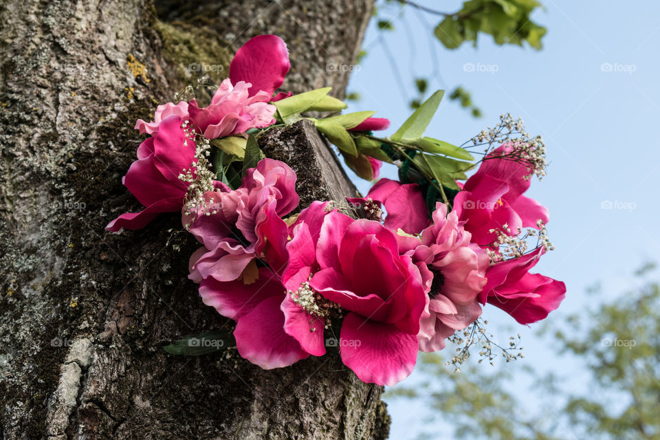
How far do you reckon the magenta flower petal located at (522, 289) is from the flower crown located at (350, 234), in meters? Format: JSON -> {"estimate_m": 0.117}
Range to the flower crown, in meters? Format: JSON -> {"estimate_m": 0.387}
depth from camera for the magenta flower petal located at (522, 289)
Report lengths in meters. Format: JSON -> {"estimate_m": 0.430}
What's the depth of the artificial flower located at (158, 174) in this frame, in meters? Format: JSON -> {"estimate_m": 0.426}
How far is the spot at pixel (302, 177) from me, looking through this camera, in meters? Format: JSON -> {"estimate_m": 0.447}
